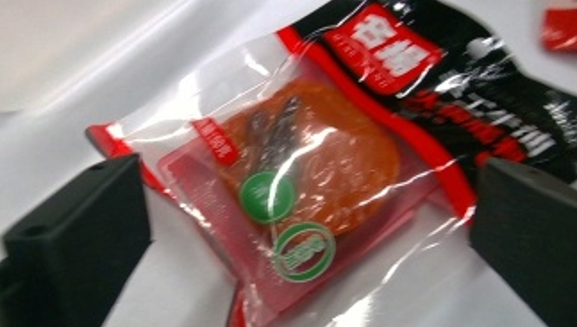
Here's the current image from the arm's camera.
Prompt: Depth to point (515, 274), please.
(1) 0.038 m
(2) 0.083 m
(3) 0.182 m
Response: (2)

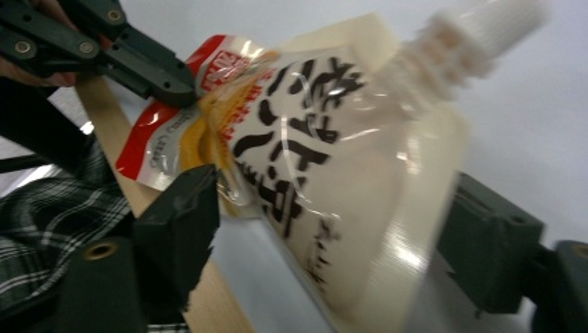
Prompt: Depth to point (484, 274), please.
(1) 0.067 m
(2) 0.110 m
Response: (1)

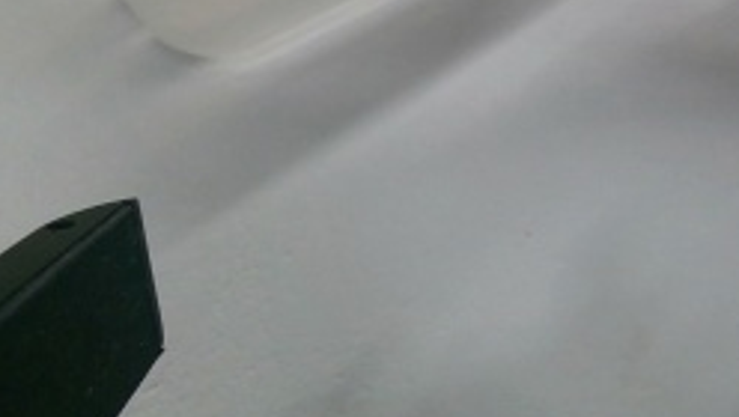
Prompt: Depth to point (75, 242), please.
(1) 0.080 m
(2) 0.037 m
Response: (1)

